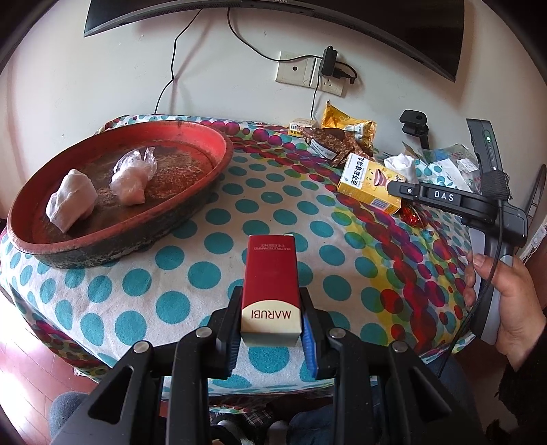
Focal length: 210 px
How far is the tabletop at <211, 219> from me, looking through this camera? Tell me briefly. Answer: It's about 7.5 inches away.
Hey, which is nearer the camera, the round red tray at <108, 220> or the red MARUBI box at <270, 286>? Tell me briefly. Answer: The red MARUBI box sits closer.
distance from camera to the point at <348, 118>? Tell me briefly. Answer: 13.7 inches from the camera.
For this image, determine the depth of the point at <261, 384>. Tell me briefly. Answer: Depth: 4.1 inches.
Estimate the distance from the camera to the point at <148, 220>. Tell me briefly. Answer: It's roughly 5.0 inches from the lens.
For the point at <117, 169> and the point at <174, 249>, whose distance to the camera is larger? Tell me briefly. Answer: The more distant is the point at <117, 169>.
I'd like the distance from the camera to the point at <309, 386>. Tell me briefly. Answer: Estimated at 4.5 inches.
